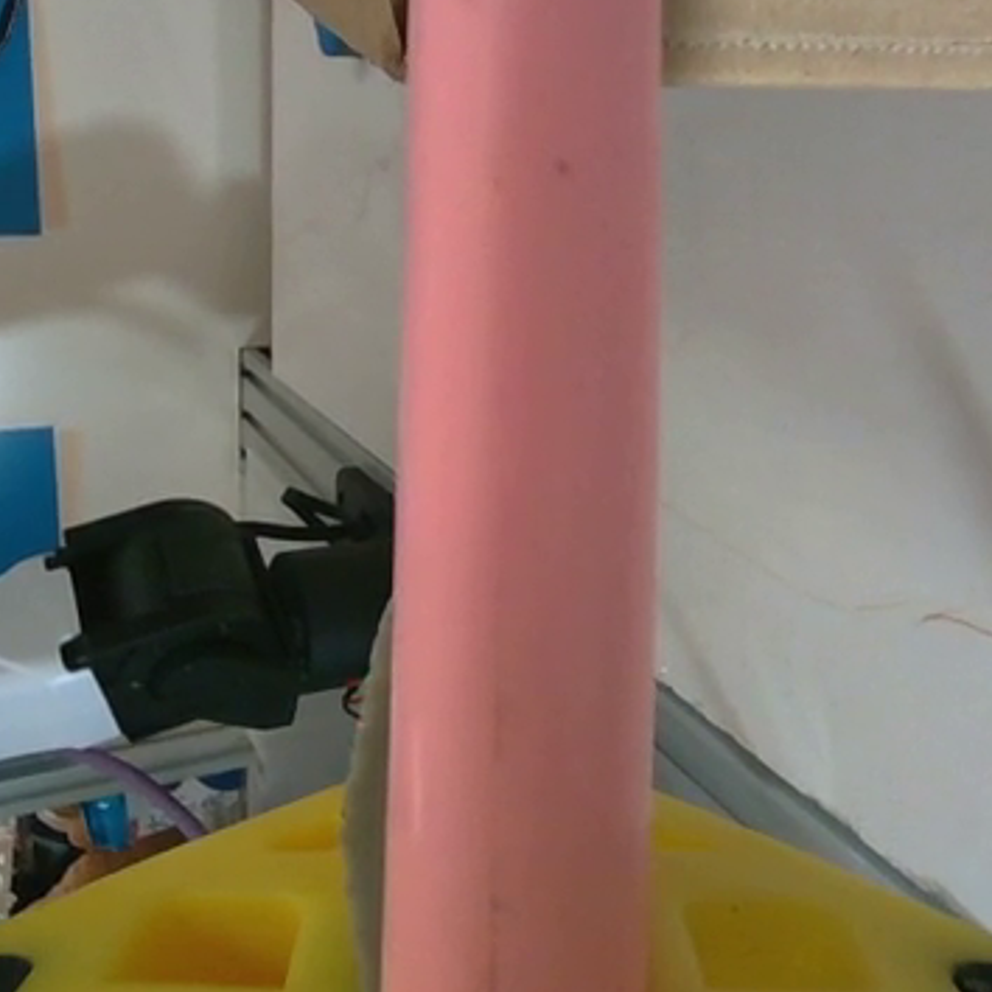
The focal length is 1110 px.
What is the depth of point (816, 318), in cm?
27.0
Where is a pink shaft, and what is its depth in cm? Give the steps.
Location: (517, 945)
Edge pixels: (403, 445), (655, 451)
Size in the image = sqrt((655 - 403)^2 + (451 - 445)^2) = 252 px
True size ≈ 1.3 cm
Distance = focal length * true size / size in the image = 1110 * 1.3 / 252 = 5.7 cm
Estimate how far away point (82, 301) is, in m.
0.69
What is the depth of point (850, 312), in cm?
25.9
